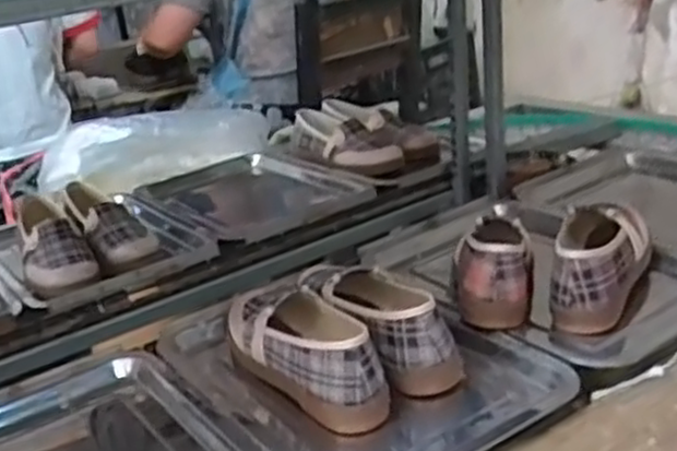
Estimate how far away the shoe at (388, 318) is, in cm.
80.1
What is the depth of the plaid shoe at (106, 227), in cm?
113.7
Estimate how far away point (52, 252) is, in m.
1.043
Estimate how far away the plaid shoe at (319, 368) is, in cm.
77.1
